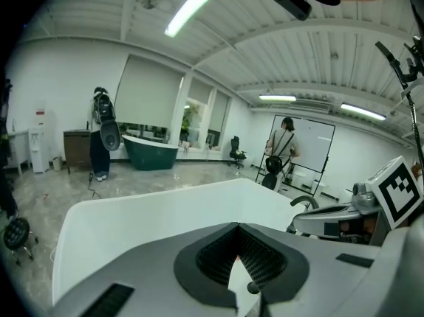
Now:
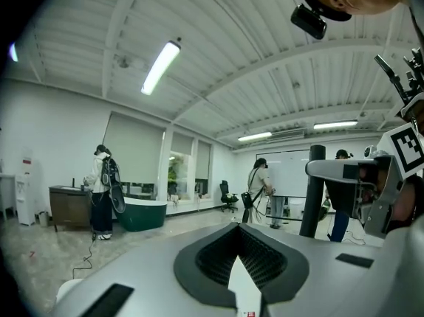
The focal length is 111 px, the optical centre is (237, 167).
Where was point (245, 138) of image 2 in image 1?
[267, 97]
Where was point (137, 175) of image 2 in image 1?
[150, 117]
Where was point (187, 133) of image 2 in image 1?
[207, 81]
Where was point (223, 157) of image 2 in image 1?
[240, 113]
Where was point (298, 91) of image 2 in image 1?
[335, 62]
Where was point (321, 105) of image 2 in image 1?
[355, 86]
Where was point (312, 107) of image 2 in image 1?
[345, 84]
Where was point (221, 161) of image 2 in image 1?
[237, 116]
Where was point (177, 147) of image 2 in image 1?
[195, 94]
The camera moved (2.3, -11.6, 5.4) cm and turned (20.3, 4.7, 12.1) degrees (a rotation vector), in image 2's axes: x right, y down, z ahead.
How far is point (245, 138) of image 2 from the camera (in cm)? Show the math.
In image 1: (267, 97)
Lens distortion: too large to triangulate
Depth by eye ≈ 363.3 cm
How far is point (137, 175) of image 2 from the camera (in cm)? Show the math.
In image 1: (150, 117)
Lens distortion: too large to triangulate
Depth by eye ≈ 217.8 cm
